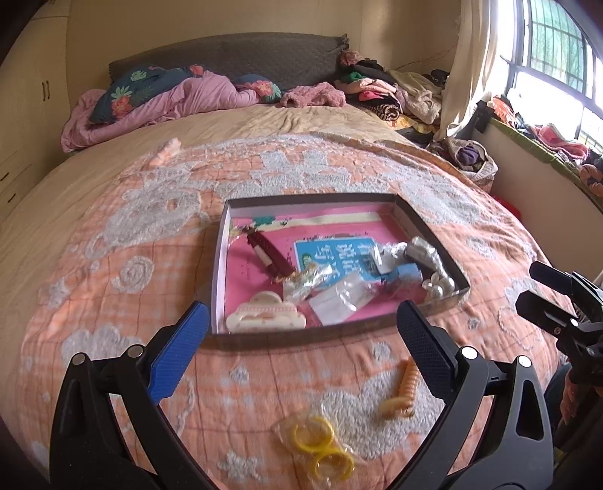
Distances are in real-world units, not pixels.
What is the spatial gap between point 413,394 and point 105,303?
0.385 m

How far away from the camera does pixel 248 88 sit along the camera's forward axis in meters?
1.209

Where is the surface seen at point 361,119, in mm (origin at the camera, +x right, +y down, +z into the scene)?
(310, -622, 1056)

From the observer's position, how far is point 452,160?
124.2cm

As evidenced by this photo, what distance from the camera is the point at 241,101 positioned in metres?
1.194

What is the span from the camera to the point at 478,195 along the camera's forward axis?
506 mm

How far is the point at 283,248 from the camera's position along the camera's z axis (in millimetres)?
322

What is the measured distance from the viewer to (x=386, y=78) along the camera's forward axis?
139.9 cm

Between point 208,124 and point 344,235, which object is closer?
point 344,235

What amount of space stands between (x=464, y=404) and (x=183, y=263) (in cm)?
32.1

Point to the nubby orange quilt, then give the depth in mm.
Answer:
(113, 271), 260 mm

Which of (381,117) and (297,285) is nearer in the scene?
(297,285)

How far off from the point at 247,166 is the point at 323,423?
52.8 cm

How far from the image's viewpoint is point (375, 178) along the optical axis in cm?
52.1

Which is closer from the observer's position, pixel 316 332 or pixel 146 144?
pixel 316 332

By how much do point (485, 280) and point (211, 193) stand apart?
510 mm

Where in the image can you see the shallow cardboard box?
(222,256)

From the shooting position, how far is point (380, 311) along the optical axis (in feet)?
0.822

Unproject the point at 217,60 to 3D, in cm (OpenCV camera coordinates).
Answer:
(-67.9, -145.8, 137.3)
